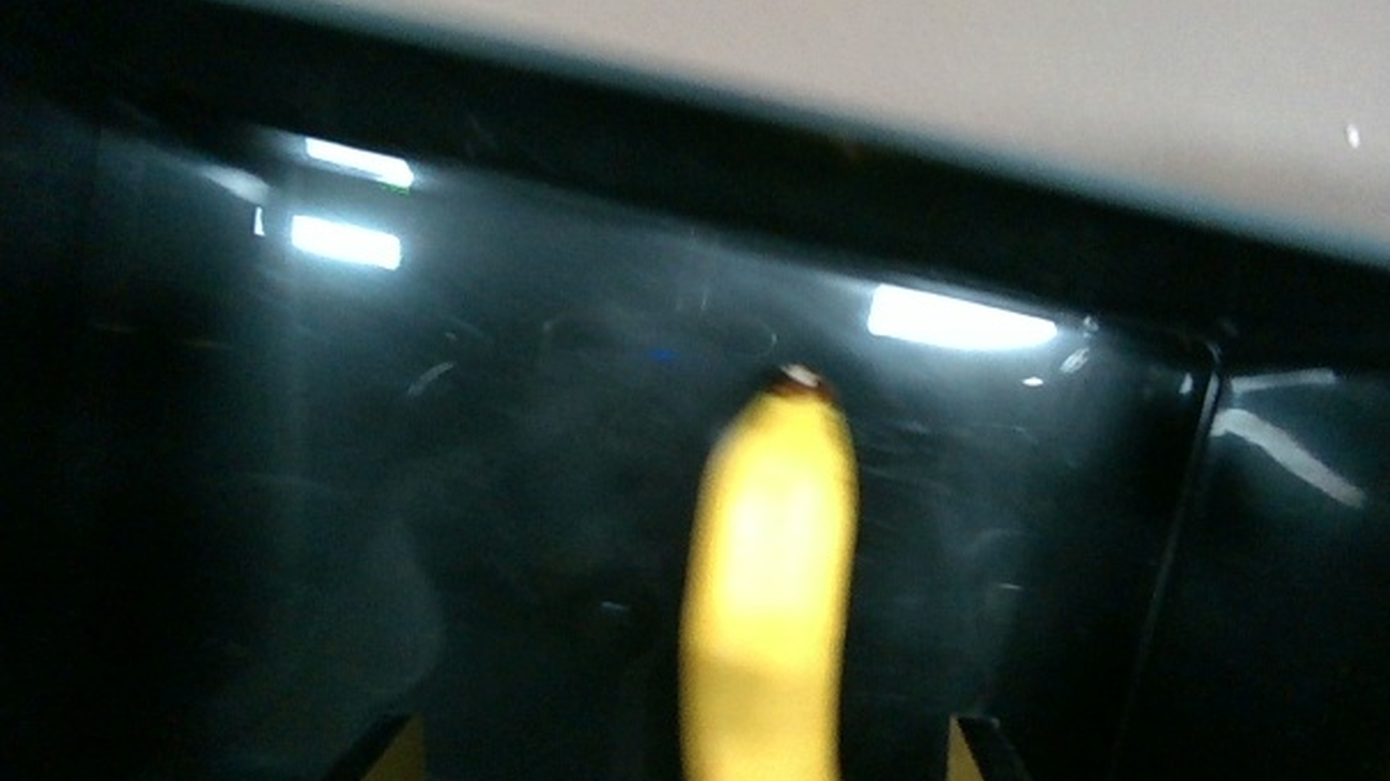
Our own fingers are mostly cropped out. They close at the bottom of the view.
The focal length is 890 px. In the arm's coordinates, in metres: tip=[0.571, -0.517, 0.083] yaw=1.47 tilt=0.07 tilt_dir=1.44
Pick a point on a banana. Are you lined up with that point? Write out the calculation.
Banana: pixel (768, 674)
Where the gripper would land: (686, 664)
Error right in the picture ~ 0.019 m
Error up in the picture ~ 0.000 m
Picture right, in the arm's axes = (cos(yaw), sin(yaw)) = (cos(1.47), sin(1.47)) = (0.101, 0.995)
Picture up, in the arm's axes = (-sin(yaw), cos(yaw)) = (-0.995, 0.101)
Move = error right * picture right + error up * picture up = 0.019 * (0.101, 0.995) + 0.000 * (-0.995, 0.101) = (0.002, 0.019) m
Goal = tip + move = (0.571, -0.517) + (0.002, 0.019) = (0.573, -0.498) m
Length of the move = sqrt(0.002**2 + 0.019**2) = 0.019 m
Lined up (within 0.02 m)? 0.019 < 0.02, so yes
